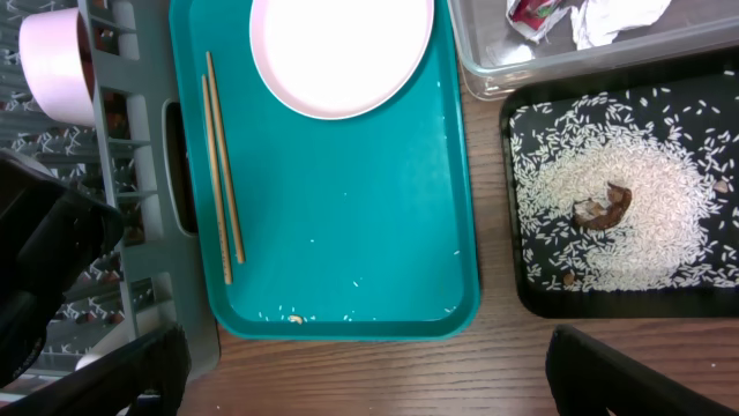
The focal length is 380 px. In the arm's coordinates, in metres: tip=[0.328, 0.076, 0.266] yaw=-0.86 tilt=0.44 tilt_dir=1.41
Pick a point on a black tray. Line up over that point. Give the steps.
Black tray: pixel (701, 301)
Where the gripper would land: (450, 218)
Gap right in the image ≈ 0.196 m
Gap up in the image ≈ -0.057 m
Image right, in the arm's axes = (cos(yaw), sin(yaw)) = (cos(-0.86), sin(-0.86)) = (0.652, -0.758)
Image up, in the arm's axes = (-sin(yaw), cos(yaw)) = (0.758, 0.652)
Move = gap right * image right + gap up * image up = 0.196 * (0.652, -0.758) + (-0.057) * (0.758, 0.652) = (0.085, -0.186) m
Target = tip + move = (0.328, 0.076) + (0.085, -0.186) = (0.413, -0.110) m
Length of the move = sqrt(0.085^2 + (-0.186)^2) = 0.205 m
Lined up to begin with (within 0.02 m)? 0.205 >= 0.02, so no
